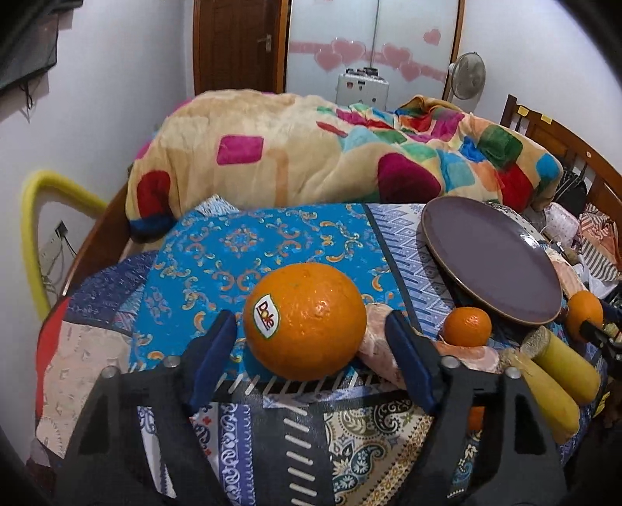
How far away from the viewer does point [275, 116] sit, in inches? 23.3 inches
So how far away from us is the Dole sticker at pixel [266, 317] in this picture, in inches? 4.1 inches
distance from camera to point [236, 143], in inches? 17.0 inches
